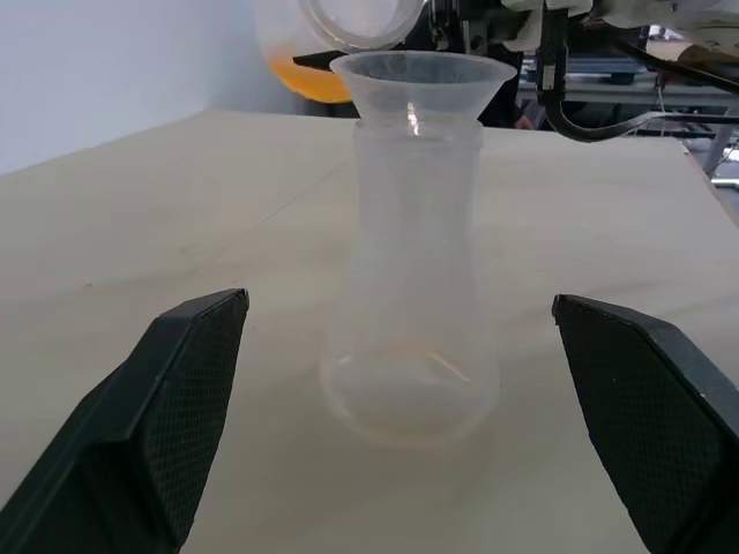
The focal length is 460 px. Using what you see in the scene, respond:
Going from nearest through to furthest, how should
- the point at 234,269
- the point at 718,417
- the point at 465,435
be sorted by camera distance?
1. the point at 718,417
2. the point at 465,435
3. the point at 234,269

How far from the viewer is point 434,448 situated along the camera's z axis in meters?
0.196

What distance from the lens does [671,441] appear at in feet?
0.215

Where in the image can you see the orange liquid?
(303,79)

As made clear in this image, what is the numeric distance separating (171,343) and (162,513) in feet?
0.078

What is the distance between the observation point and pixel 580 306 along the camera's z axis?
0.091m

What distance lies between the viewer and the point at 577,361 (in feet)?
0.301

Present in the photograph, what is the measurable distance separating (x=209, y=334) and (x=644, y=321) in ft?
0.242

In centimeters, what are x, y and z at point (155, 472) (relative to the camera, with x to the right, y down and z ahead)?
(-2.9, 2.6, 6.1)

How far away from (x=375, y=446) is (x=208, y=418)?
0.443ft

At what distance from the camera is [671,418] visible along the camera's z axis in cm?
6.5

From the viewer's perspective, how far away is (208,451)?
0.076 metres

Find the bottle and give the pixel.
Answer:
(412,290)

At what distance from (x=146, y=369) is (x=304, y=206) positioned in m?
0.391

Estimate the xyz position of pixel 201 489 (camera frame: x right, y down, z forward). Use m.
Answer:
(-0.028, 0.035, 0.074)

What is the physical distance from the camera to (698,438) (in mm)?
61

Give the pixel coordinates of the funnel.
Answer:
(422,81)

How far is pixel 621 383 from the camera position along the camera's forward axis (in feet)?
0.252

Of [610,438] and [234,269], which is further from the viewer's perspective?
[234,269]
